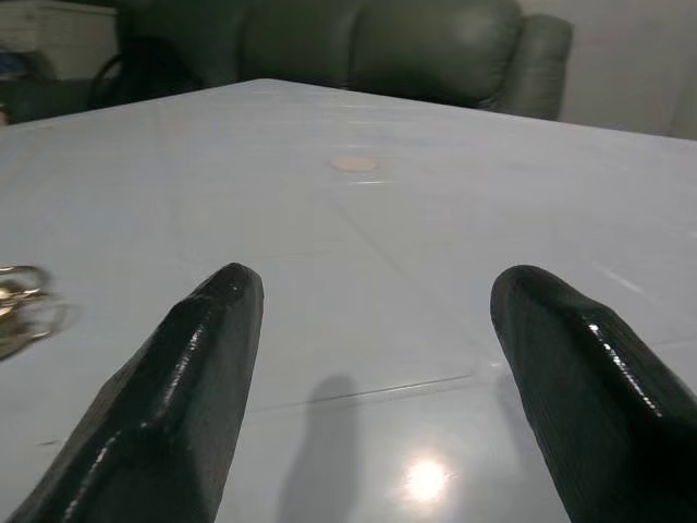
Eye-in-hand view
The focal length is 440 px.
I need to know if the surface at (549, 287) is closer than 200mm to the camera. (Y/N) Y
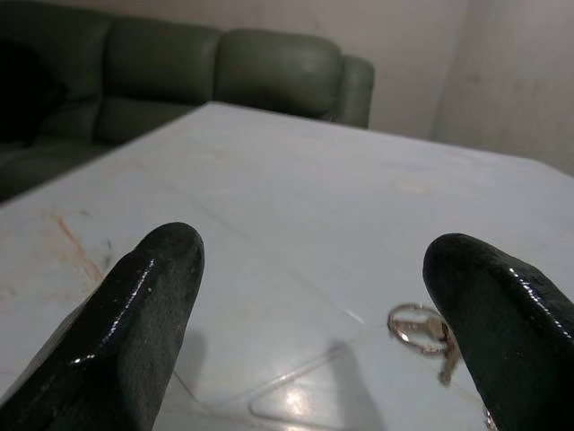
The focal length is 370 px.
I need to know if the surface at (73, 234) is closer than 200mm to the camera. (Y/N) N
